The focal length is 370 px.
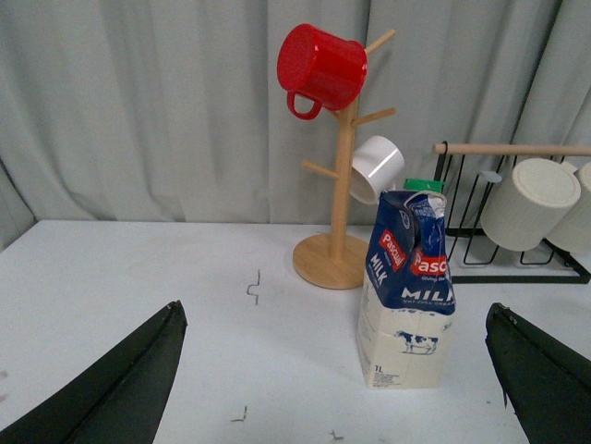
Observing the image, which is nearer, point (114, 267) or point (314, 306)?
point (314, 306)

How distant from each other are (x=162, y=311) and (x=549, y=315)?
51.6 cm

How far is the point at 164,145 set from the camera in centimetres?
53.7

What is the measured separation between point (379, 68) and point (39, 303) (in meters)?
0.52

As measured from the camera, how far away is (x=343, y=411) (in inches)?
13.53

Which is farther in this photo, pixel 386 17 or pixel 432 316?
pixel 386 17

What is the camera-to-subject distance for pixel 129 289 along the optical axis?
484 millimetres

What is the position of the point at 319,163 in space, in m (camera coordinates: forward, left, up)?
(0.546, -0.036, 0.095)

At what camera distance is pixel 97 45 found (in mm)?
451

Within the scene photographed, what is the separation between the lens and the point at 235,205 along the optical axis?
0.60 meters

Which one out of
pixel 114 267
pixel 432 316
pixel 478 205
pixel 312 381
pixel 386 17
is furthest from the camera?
pixel 478 205

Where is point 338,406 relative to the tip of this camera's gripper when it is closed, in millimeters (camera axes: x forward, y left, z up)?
(246, -32, -147)

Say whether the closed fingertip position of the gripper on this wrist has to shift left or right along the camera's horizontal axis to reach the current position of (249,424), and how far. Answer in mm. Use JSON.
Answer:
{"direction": "left", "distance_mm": 50}

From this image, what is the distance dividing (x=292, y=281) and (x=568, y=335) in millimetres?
339

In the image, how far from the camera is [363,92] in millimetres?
485

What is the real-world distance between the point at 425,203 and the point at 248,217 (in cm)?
38.2

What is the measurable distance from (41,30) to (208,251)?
34.8cm

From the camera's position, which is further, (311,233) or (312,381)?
(311,233)

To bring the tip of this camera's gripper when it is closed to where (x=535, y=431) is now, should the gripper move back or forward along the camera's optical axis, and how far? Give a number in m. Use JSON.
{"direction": "back", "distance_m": 0.019}

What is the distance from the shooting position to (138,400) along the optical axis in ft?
0.25

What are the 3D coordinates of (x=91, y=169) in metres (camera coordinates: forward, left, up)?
(0.561, 0.312, 0.089)

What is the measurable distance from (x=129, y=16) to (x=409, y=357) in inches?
19.38

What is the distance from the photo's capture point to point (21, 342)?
15.97 inches

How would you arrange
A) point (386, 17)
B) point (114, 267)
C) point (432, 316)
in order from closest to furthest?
point (432, 316) → point (386, 17) → point (114, 267)

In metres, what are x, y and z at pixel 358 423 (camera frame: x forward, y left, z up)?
(0.334, -0.058, -0.177)

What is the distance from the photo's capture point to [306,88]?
0.36m

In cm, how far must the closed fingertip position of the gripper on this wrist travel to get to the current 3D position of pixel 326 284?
38.8
